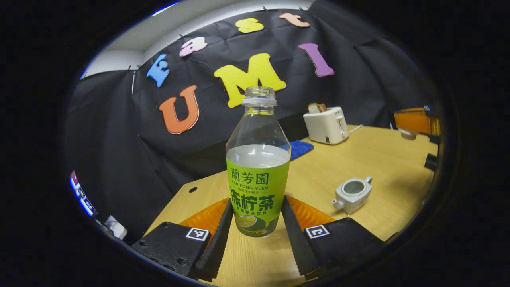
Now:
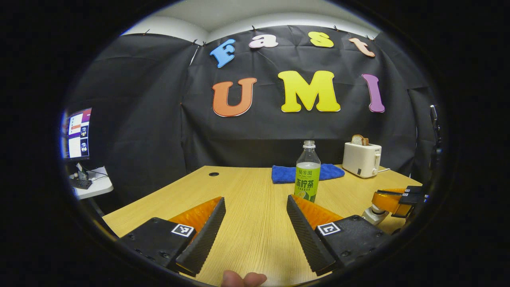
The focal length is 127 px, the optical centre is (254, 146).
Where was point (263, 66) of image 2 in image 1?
[198, 70]
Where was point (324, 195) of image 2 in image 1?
[296, 177]
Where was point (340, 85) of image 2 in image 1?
[279, 63]
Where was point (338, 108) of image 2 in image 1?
[283, 85]
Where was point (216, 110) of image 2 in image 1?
[171, 129]
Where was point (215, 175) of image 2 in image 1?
[194, 190]
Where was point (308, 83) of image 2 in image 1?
[246, 71]
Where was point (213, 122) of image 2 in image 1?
[172, 142]
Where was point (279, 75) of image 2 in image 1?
[216, 73]
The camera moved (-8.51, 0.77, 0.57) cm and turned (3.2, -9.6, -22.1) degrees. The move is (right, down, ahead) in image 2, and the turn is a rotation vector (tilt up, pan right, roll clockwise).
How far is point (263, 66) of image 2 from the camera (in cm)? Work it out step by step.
Same point in image 1: (198, 70)
Lens distortion: too large to triangulate
Depth ≈ 63.3 cm
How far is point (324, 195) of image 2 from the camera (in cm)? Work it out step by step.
Same point in image 1: (296, 177)
Lens distortion: too large to triangulate
Depth ≈ 32.5 cm
